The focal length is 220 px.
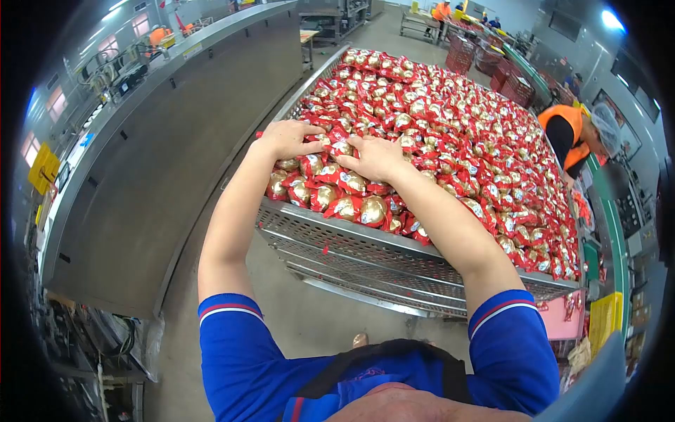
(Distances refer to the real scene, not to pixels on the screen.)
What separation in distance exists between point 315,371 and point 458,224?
0.270 metres

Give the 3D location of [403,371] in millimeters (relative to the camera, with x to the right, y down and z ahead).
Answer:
(78, 210, 221)

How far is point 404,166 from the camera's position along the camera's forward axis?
1.092 ft

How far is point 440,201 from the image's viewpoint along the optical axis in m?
0.287

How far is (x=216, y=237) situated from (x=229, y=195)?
0.216 feet

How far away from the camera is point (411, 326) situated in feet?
4.280

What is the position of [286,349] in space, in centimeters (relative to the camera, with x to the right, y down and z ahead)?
(-38.2, 90.2, 118.4)

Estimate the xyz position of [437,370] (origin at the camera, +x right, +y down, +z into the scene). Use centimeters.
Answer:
(12.1, 20.6, 20.7)

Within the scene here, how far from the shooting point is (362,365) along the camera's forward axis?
25.1 cm

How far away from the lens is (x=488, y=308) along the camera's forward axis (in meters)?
0.191

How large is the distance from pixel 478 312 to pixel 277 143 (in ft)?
1.290

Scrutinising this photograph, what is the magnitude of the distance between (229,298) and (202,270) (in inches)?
2.72

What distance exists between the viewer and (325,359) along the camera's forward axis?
10.42 inches

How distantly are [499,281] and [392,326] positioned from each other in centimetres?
129.6

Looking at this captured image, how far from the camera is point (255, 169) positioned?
12.42 inches

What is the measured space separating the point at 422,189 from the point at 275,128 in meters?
0.279

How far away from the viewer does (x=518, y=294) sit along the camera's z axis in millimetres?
180

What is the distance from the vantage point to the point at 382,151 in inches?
13.91
